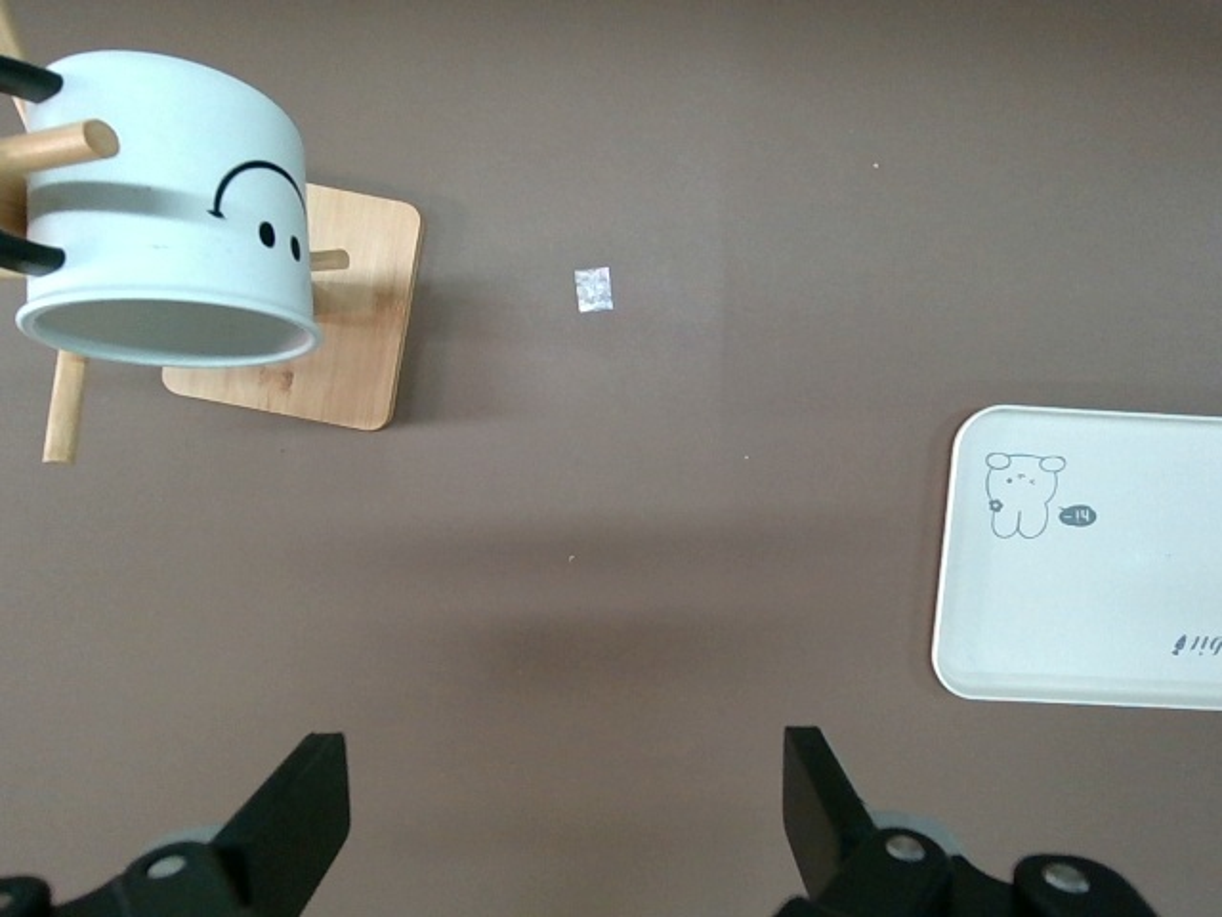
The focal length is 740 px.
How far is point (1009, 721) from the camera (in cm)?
55.9
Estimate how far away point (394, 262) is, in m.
0.50
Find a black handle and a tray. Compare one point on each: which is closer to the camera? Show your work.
Black handle: at (48, 85), depth ~ 22.9 cm
Tray: at (1079, 583), depth ~ 54.8 cm
Depths: 22.9 < 54.8
Closer to the camera: black handle
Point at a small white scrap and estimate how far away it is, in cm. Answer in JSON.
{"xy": [592, 281], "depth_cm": 52.0}
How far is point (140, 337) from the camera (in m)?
0.29
